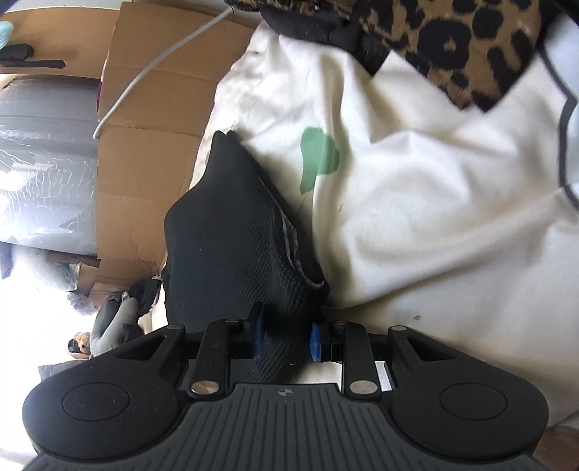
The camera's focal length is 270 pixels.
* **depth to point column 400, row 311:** 10.3 cm
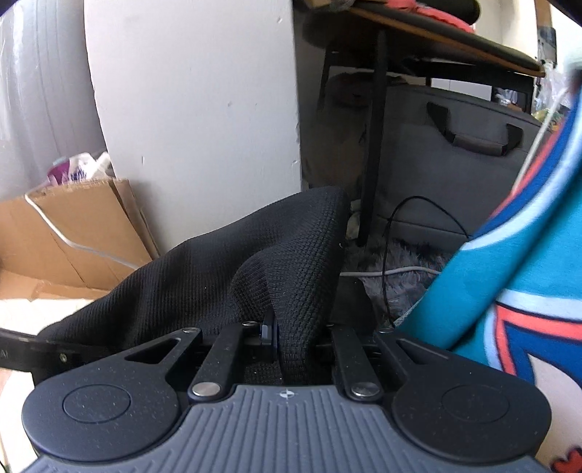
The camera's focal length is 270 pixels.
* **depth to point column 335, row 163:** 51.9 cm
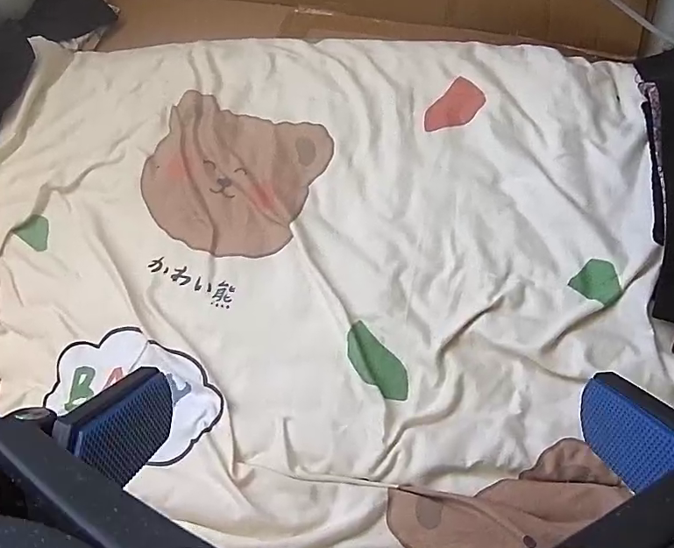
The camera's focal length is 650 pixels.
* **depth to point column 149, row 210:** 65.0 cm
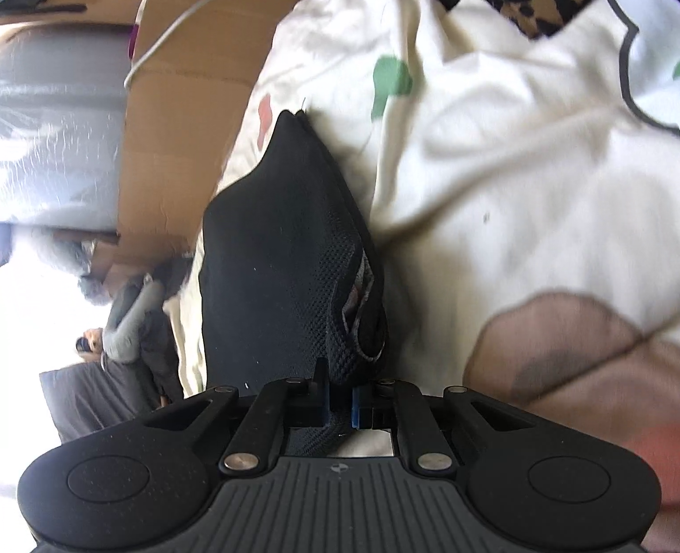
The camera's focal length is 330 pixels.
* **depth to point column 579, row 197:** 8.7 cm
